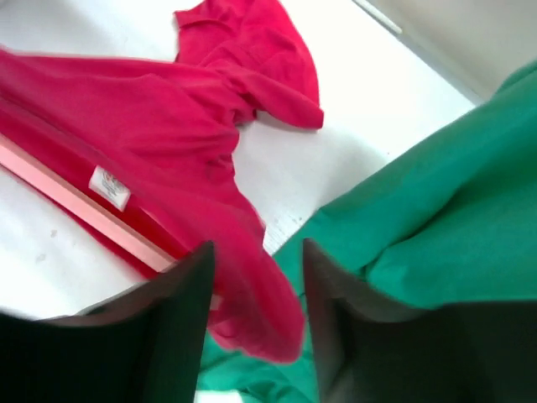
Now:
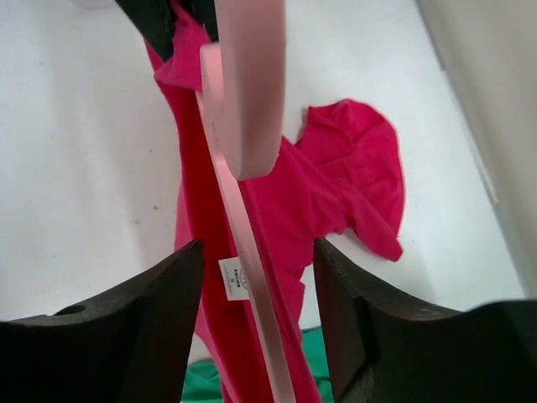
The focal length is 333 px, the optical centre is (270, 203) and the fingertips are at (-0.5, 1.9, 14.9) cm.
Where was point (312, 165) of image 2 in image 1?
[187, 66]
